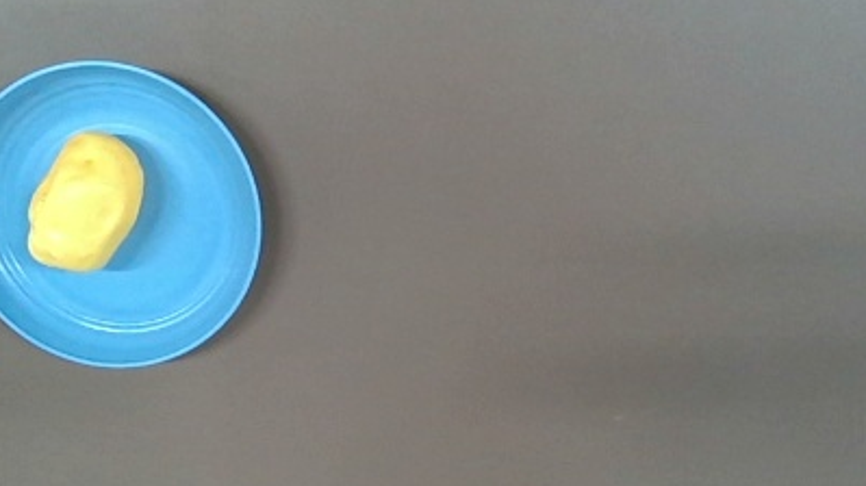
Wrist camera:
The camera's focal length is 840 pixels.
[request] With pixel columns counted from the left edge, is the potato's column minus the centre column positive or negative?
[A] positive
[B] negative
[reply] B
[request] To retreat from the potato, should a gripper at the image's centre head left or right in the picture?
[A] right
[B] left
[reply] A
